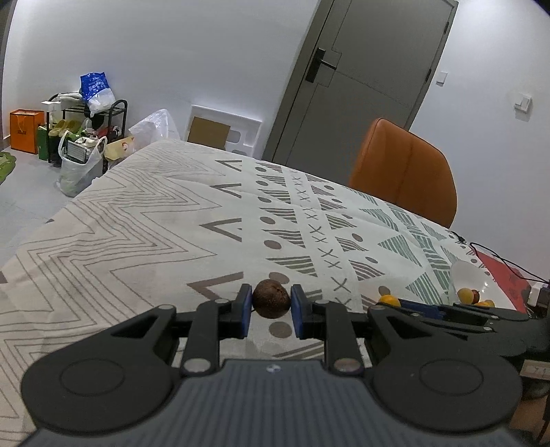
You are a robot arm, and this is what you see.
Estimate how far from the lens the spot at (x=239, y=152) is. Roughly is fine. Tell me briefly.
About 1601 mm.

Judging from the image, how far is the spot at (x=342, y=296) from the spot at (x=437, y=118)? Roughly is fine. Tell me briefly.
The distance is about 1594 mm.

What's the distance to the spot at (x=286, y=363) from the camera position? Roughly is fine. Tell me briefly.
Close to 60 mm.

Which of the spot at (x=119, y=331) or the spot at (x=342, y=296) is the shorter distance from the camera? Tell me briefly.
I'd say the spot at (x=119, y=331).

